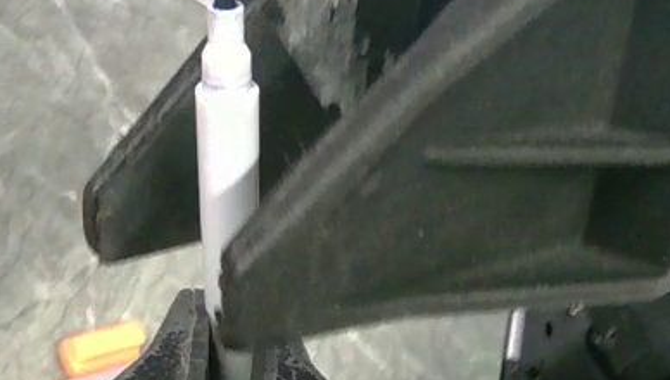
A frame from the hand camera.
- Need the camera-distance difference: the surface at (594, 296) minus the surface at (318, 158). Tell me briefly.
- Close to 2.7 cm.
- Need the camera-distance difference: the surface at (192, 166) minus the surface at (484, 37). Tell me briefly.
- Close to 2.3 cm.
- does the camera sit more than 20 cm from the surface at (486, 106)
True or false?
- false
- distance from camera to the surface at (643, 213)? Tell me briefly.
- Estimated at 12.8 cm.
- What distance separates the surface at (479, 265) from the camera? Tell me briefly.
- The camera is 11.7 cm from the surface at (479, 265).
